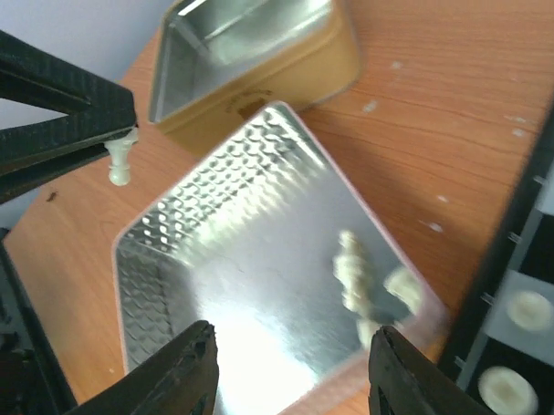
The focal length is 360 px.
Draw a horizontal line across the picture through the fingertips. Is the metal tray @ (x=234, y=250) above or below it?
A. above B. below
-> A
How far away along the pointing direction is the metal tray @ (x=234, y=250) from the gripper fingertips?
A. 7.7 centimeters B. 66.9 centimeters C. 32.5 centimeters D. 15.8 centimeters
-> D
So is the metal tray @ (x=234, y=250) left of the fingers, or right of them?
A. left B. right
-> A
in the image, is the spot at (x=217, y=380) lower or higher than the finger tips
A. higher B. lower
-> B
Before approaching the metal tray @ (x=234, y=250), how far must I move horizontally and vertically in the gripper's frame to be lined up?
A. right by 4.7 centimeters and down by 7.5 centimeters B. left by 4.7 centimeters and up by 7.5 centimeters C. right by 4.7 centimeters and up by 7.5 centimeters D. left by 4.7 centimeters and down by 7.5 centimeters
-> D
